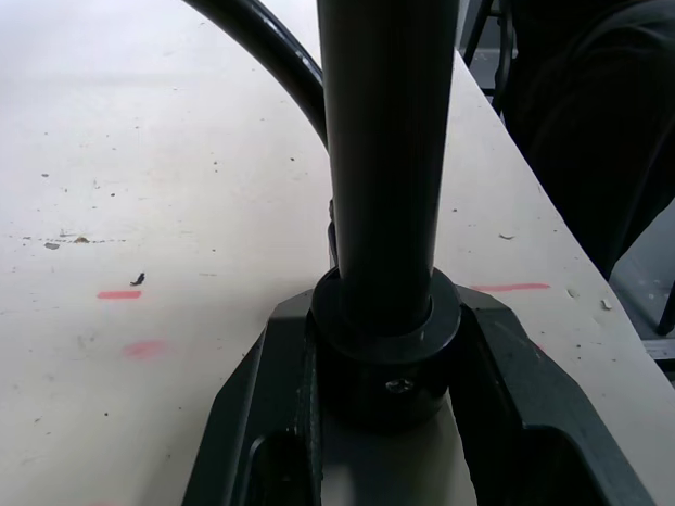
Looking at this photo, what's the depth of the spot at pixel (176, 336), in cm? 10.1 cm
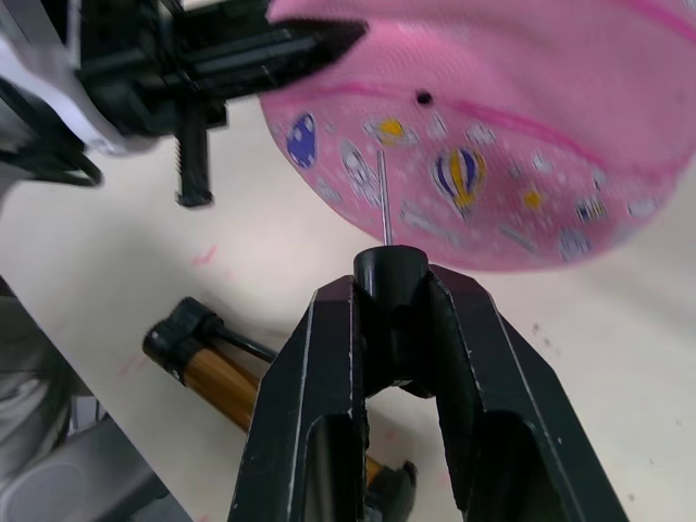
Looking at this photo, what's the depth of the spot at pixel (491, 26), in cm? 11.6 cm
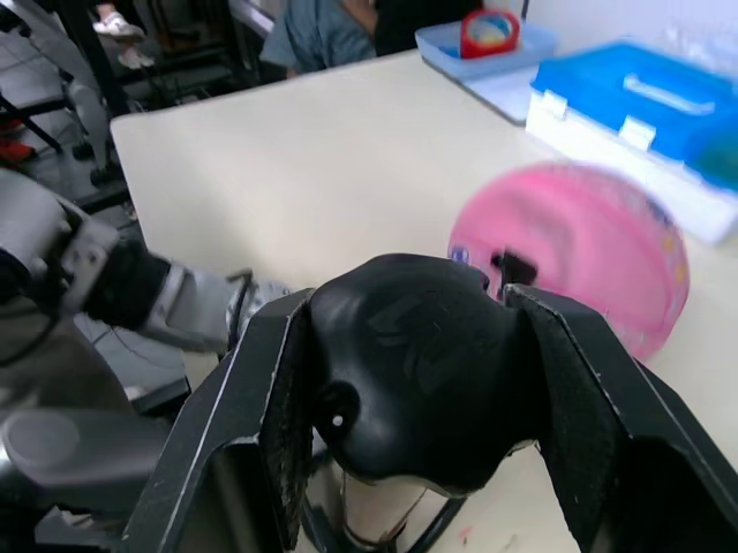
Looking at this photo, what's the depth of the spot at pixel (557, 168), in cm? 32.6 cm
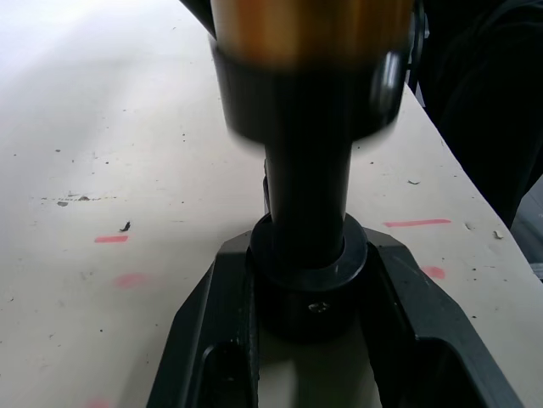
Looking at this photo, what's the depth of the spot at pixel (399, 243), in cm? 7.7 cm
